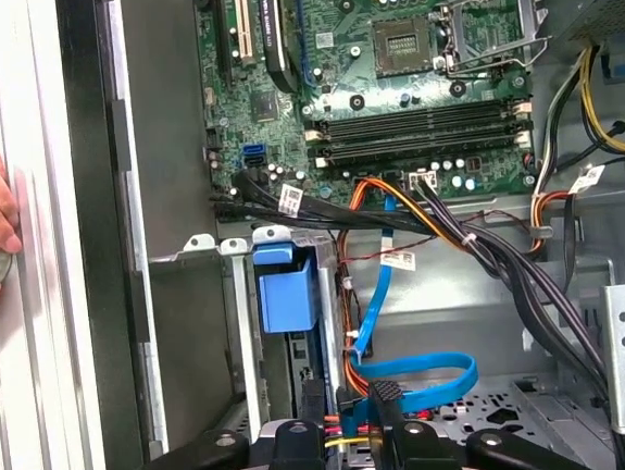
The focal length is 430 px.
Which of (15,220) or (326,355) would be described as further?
(15,220)

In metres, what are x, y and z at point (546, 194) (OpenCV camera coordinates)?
(0.161, -0.028, 0.293)

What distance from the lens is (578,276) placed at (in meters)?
0.254

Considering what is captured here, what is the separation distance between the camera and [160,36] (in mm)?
263

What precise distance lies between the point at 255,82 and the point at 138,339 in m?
0.225

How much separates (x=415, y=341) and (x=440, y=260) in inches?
2.65

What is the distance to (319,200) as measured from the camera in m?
0.263

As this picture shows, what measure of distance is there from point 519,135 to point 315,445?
264 mm

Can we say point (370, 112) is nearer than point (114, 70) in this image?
No

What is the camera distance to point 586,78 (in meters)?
0.285

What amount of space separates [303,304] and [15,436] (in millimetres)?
367

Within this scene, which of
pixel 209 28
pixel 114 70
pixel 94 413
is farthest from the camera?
pixel 94 413

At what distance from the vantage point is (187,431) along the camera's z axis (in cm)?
24.8

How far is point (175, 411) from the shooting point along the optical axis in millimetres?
236

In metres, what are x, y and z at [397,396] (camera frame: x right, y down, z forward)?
(0.028, 0.054, 0.142)

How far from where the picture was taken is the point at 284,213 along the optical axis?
274 mm

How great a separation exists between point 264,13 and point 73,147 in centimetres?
14.6

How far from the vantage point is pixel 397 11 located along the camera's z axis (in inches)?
12.71

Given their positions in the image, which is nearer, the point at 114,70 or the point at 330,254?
the point at 114,70

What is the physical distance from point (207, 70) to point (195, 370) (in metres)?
0.228

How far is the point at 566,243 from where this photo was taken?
248 millimetres

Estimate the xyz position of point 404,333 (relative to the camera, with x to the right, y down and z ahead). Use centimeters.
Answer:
(7.4, 7.9, 34.4)

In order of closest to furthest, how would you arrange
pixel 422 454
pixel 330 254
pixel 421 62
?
pixel 422 454
pixel 330 254
pixel 421 62
